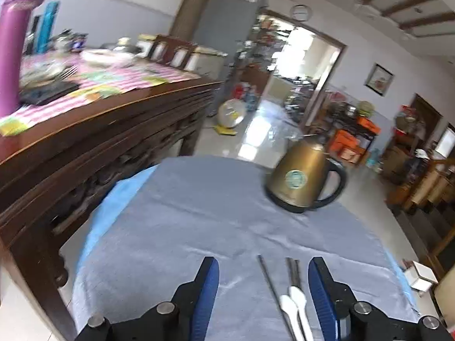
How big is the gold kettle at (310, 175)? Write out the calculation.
Real size ≈ 18.9 cm
Edge pixels: (286, 209), (326, 154)
Size in the image = √((326 − 286)² + (209 − 154)²) = 68 px
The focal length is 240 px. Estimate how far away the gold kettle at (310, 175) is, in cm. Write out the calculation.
Depth = focal length × real size ÷ size in the image = 240 × 18.9 ÷ 68 = 66.7 cm
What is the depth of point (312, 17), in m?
3.307
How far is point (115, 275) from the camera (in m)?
0.298
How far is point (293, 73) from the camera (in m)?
4.244
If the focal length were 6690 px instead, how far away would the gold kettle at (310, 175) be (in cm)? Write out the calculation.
Depth = focal length × real size ÷ size in the image = 6690 × 18.9 ÷ 68 = 1859.4 cm
